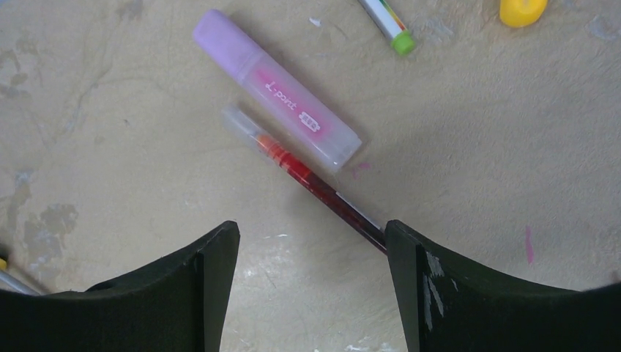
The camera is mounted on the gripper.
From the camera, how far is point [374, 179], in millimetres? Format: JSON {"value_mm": 171}
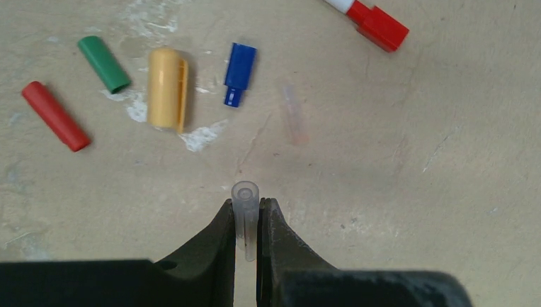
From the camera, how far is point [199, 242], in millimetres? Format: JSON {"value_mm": 90}
